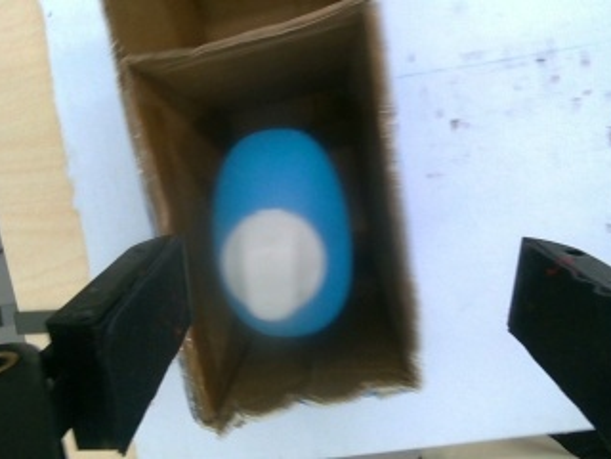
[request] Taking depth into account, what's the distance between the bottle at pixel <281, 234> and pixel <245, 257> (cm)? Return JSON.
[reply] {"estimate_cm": 1.5}
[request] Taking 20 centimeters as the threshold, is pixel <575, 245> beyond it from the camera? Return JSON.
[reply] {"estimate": true}
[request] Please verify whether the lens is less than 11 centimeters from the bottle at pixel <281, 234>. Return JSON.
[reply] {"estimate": false}
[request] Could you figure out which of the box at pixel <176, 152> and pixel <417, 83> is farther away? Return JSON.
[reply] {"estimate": "pixel <417, 83>"}
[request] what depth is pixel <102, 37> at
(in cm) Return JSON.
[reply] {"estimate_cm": 32.1}
